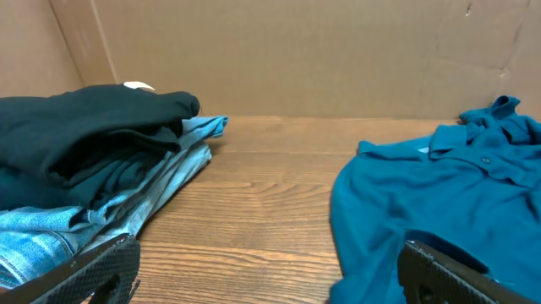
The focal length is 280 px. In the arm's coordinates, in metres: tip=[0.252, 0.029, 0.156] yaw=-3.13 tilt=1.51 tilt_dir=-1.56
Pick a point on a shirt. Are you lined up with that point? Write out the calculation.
Shirt: at (423, 194)
Going straight down, the gripper lands: below the image
Error right in the image: about 0.201 m
Error up in the image: about 0.224 m
Image right, in the arm's axes = (cos(yaw), sin(yaw)) = (cos(-3.13), sin(-3.13)) = (-1.000, -0.012)
Image up, in the arm's axes = (-sin(yaw), cos(yaw)) = (0.012, -1.000)
Move = error right * image right + error up * image up = 0.201 * (-1.000, -0.012) + 0.224 * (0.012, -1.000) = (-0.198, -0.226) m
New position = tip + move = (0.252, 0.029) + (-0.198, -0.226) = (0.054, -0.197) m
Length of the move = sqrt((-0.198)^2 + (-0.226)^2) = 0.300 m
Lined up (within 0.02 m)? 0.300 >= 0.02, so no
